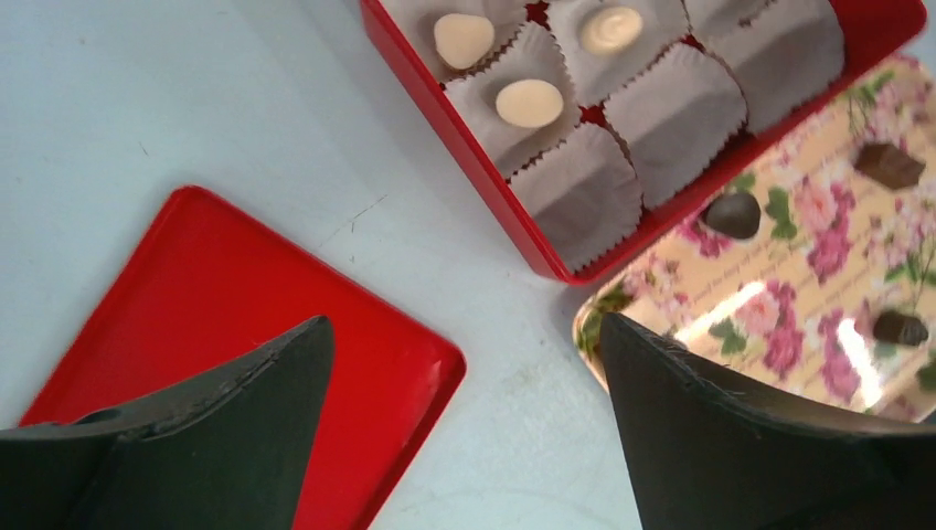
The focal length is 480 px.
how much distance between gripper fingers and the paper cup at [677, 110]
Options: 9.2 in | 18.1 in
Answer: 9.2 in
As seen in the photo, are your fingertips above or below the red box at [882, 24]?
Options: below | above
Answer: below
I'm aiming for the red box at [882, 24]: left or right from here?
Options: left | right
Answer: right
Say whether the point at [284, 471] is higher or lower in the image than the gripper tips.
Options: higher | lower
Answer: lower
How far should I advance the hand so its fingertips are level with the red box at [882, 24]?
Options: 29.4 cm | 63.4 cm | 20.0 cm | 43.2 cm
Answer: 20.0 cm
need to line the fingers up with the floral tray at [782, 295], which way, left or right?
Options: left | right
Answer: right
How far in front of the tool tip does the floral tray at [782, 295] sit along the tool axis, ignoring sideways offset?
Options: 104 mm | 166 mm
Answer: 104 mm
